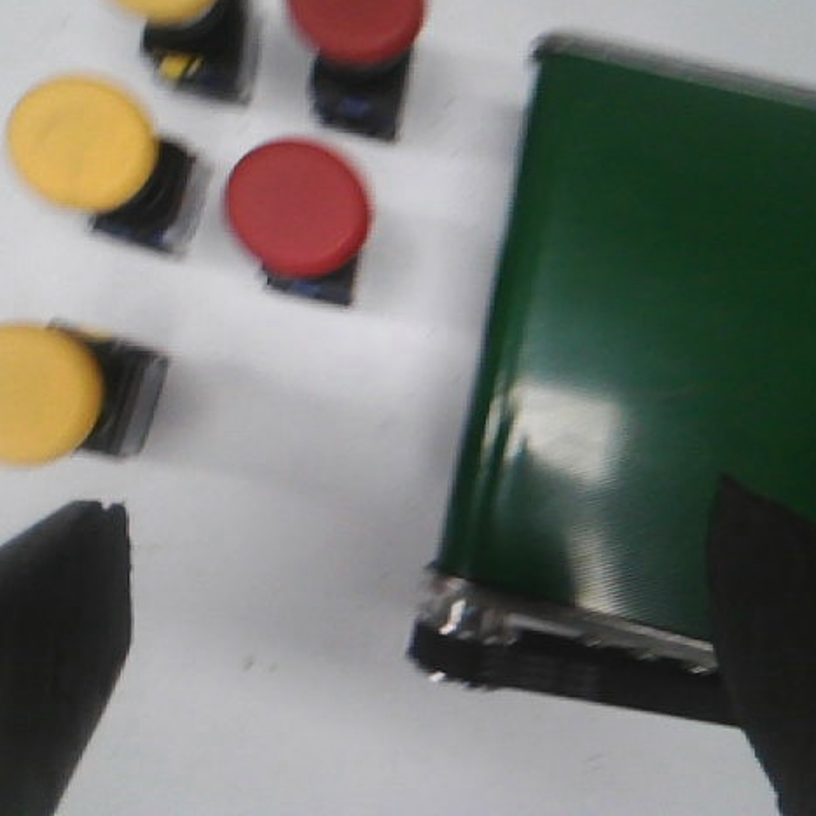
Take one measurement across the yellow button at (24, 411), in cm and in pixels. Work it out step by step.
Physical size: about 3.5 cm
Endpoints: (24, 325), (24, 463)
Size in pixels = 463 - 325 = 138 px
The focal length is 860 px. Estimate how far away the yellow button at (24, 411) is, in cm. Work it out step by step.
Distance from the camera = focal length * physical size / size in pixels = 860 * 3.5 / 138 = 21.8 cm
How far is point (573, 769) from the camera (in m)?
0.29
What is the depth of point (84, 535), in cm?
10.0
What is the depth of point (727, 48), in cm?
30.1
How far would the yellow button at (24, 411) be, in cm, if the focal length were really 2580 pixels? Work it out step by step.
Distance from the camera = focal length * physical size / size in pixels = 2580 * 3.5 / 138 = 65.4 cm
